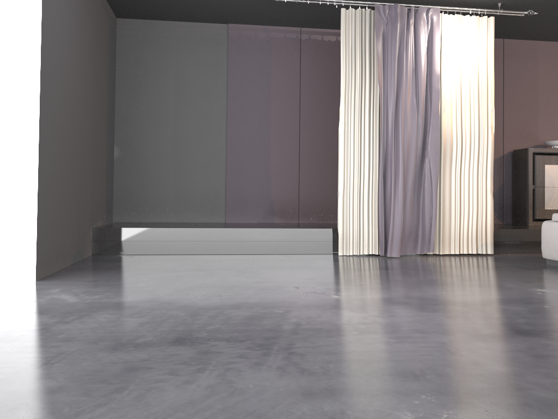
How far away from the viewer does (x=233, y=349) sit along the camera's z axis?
6.93 ft

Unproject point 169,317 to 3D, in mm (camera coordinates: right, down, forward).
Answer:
(-605, 725, 2661)

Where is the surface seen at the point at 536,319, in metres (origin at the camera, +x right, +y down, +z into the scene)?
(1.44, 0.75, 2.70)

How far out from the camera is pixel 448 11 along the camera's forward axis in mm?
6040

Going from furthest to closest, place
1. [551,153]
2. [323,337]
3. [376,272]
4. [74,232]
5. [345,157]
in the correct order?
[551,153]
[345,157]
[74,232]
[376,272]
[323,337]

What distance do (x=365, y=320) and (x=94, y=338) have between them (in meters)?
1.39

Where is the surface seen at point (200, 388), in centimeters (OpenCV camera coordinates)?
(-28, 71, 169)

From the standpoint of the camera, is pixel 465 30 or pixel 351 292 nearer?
pixel 351 292

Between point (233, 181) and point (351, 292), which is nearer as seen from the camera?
point (351, 292)

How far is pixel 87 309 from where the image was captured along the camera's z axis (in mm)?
2826

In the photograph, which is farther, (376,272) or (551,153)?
(551,153)

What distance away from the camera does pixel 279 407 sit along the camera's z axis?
1542 mm

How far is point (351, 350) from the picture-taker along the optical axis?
2.13 meters

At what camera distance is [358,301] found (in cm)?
310

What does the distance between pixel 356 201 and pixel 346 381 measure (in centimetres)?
386

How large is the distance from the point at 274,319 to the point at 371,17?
4.16m

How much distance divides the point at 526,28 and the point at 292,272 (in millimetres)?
4942

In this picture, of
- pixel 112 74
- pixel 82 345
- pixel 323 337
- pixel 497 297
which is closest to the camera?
pixel 82 345

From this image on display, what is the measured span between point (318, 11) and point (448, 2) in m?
1.56

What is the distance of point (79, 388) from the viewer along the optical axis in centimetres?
168

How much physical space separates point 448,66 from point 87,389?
5.28 meters

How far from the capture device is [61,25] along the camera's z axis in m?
4.21

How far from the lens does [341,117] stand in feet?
18.2
